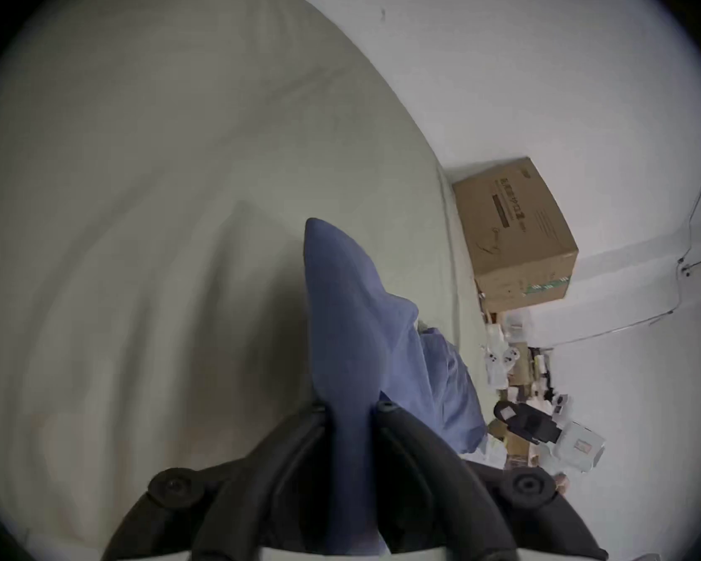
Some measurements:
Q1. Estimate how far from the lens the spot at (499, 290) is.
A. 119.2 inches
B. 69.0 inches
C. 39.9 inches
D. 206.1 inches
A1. C.

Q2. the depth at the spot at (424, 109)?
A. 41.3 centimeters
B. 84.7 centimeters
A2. B.

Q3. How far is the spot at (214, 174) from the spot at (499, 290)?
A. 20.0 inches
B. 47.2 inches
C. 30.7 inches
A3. B.

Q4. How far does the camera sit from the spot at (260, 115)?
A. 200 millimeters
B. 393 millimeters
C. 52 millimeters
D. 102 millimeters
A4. A.

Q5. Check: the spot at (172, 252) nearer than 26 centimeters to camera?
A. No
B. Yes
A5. B.

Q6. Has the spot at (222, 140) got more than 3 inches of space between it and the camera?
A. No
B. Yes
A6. B.

